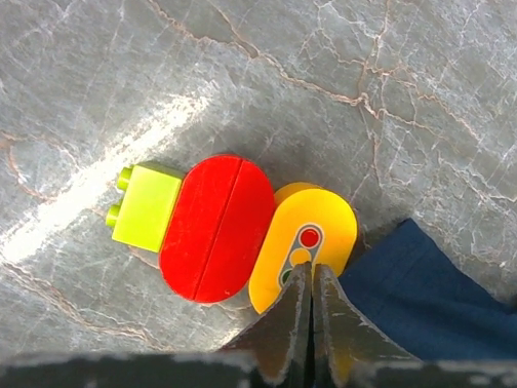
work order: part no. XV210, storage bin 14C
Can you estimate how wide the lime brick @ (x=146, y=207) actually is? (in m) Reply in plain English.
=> Around 0.019 metres across.
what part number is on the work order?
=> XV210
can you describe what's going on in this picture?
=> a lime green piece with studs, a rounded red piece and a rounded yellow piece with a traffic light design sit in a row on a grey, veined stone-like surface. dark gripper fingers reach in from the bottom edge, over part of the yellow piece. some dark navy fabric lies at the lower right.
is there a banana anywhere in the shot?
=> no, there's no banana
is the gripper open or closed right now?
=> it looks closed, with the two dark fingers together.
